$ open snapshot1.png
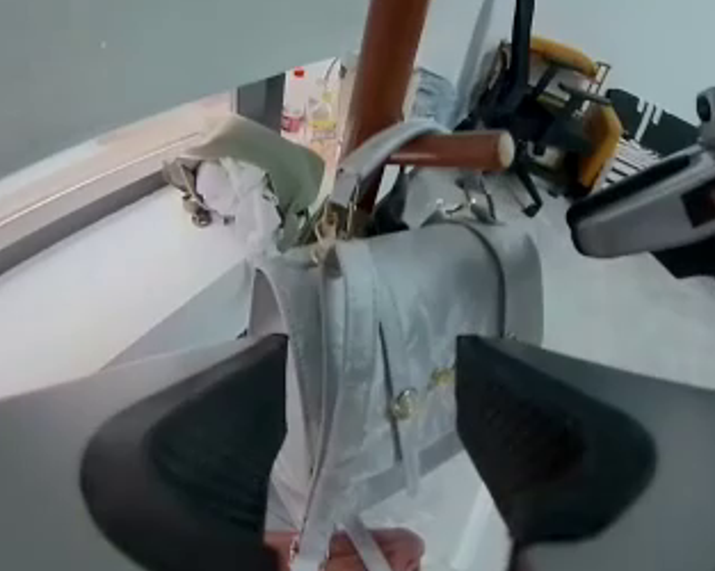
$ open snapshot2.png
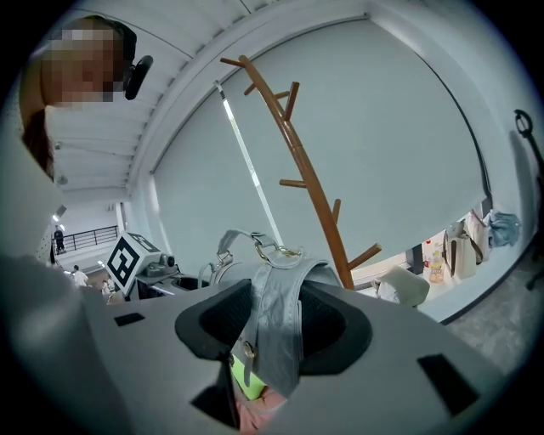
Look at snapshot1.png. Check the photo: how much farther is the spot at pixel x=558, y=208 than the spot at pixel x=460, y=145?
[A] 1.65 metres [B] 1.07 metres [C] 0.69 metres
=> A
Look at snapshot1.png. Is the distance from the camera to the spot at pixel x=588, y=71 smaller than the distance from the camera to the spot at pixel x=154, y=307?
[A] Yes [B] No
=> B
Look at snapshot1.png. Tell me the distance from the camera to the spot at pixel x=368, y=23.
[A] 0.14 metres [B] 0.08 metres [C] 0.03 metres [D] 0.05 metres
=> A
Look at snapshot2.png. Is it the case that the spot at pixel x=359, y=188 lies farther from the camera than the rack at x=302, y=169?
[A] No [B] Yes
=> B
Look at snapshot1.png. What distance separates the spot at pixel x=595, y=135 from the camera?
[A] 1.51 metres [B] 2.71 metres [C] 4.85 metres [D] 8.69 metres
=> A
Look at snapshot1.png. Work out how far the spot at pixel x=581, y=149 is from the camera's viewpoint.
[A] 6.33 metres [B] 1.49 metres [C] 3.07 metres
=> B
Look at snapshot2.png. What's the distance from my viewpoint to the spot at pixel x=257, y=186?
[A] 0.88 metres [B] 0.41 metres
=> A
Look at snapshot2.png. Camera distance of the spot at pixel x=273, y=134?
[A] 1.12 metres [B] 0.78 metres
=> B
